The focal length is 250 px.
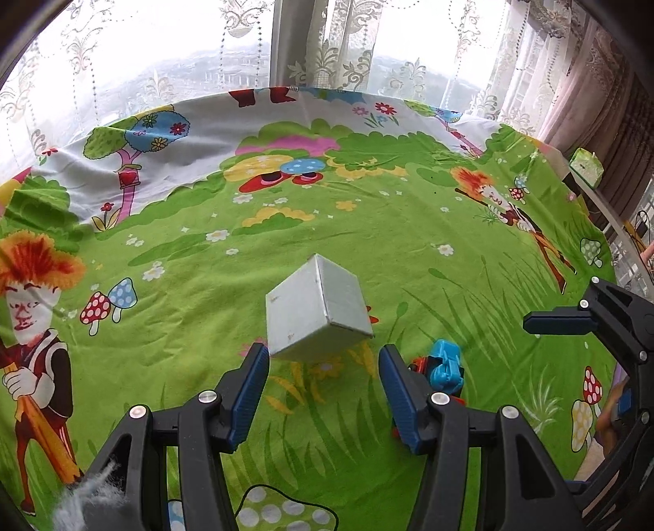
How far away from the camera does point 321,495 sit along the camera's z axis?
98mm

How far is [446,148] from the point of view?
380 millimetres

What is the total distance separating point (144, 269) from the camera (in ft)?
0.560

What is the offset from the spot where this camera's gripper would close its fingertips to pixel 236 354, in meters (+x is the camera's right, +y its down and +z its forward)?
(-0.051, 0.009, 0.011)

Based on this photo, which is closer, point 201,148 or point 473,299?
point 473,299

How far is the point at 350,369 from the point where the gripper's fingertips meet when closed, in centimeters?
2.8

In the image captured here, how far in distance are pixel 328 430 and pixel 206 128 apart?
386 mm

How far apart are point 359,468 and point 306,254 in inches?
6.08

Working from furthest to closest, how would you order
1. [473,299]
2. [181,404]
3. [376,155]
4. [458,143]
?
[458,143]
[376,155]
[473,299]
[181,404]

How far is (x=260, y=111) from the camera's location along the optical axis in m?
0.313

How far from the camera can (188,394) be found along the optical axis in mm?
122

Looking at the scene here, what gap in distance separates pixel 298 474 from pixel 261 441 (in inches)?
1.07

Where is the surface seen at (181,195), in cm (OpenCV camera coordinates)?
(-15.3, -9.4, 23.1)

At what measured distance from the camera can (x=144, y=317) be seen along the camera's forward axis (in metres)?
0.147

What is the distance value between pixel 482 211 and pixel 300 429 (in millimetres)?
326

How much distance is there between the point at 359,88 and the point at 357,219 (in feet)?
1.144

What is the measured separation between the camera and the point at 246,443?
0.111 metres

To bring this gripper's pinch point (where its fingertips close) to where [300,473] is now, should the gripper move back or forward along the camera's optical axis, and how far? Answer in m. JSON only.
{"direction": "back", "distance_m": 0.025}

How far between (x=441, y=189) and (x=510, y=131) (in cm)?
31.2

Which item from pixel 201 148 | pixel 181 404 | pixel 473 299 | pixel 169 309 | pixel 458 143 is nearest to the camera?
pixel 181 404

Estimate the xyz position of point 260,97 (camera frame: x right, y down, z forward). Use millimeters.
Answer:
(-96, -290, 308)

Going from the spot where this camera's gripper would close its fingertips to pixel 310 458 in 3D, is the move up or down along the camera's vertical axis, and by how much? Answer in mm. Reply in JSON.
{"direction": "down", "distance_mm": 59}

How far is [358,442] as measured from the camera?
0.119 metres

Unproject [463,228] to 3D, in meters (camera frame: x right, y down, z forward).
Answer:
(0.157, -0.060, 0.246)

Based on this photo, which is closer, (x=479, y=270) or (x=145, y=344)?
(x=145, y=344)

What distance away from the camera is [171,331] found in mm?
144

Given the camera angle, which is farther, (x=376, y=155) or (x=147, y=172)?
(x=376, y=155)
